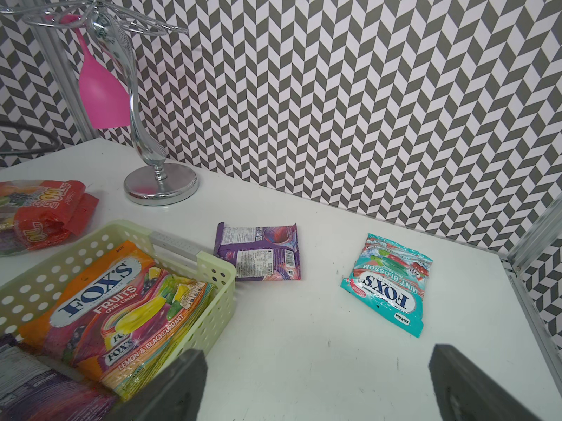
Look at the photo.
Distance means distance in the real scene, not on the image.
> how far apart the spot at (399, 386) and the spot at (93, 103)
27.9 in
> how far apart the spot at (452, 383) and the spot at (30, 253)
23.4 in
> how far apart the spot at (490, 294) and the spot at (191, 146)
29.7 in
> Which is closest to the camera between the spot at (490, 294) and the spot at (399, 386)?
The spot at (399, 386)
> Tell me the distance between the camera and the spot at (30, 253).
17.0 in
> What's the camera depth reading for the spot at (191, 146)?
26.3 in
